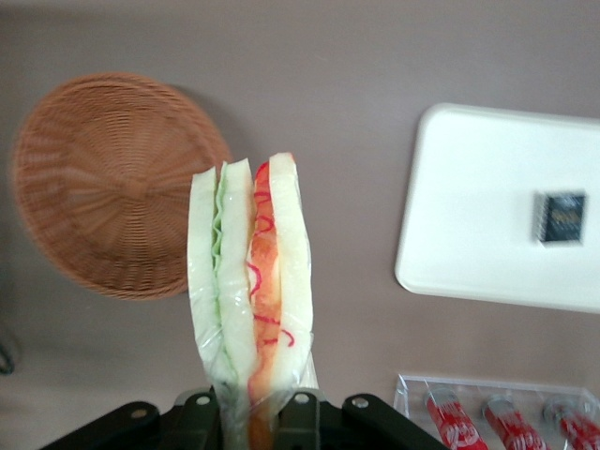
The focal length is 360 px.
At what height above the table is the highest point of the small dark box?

2.3 centimetres

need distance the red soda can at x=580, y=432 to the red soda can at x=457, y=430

19.1 centimetres

